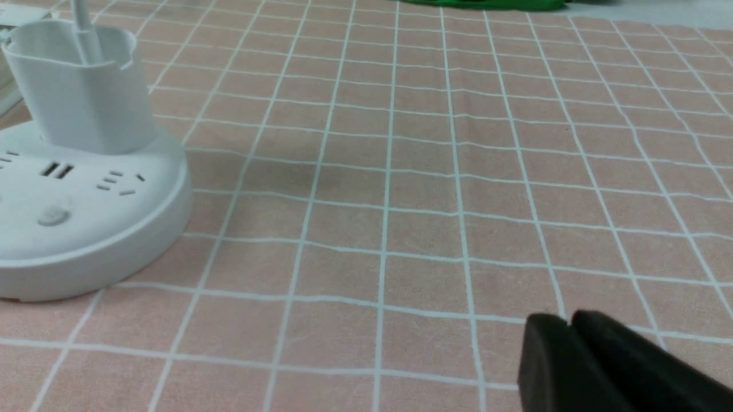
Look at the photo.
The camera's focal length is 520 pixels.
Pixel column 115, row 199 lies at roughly 274 millimetres from the camera.
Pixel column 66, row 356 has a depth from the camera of 238 millimetres.
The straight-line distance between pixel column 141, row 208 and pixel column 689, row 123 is 427 millimetres.
